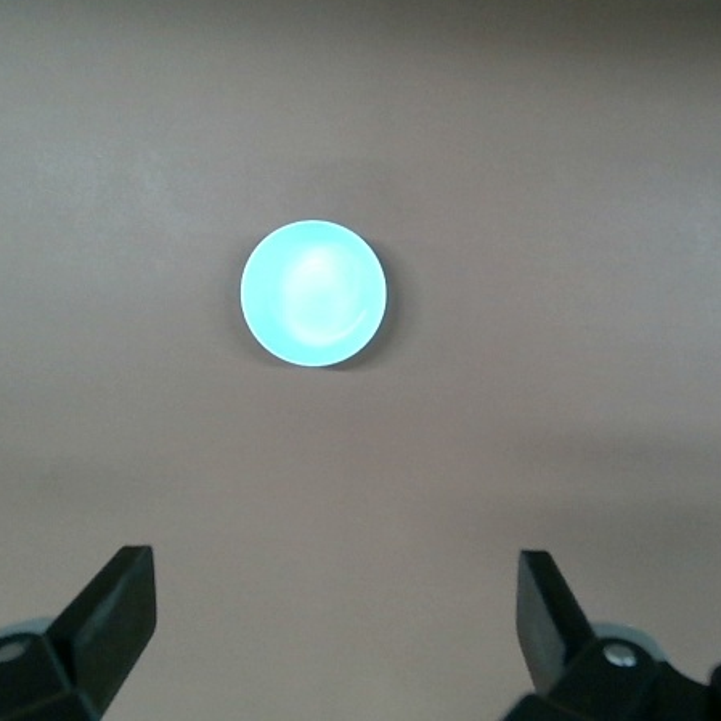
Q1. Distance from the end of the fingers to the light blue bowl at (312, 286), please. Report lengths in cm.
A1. 40.4 centimetres

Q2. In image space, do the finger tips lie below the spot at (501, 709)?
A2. no

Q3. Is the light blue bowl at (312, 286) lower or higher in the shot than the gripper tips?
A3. higher

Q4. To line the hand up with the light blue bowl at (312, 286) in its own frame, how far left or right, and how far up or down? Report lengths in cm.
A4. 4.8 centimetres left and 6.0 centimetres up

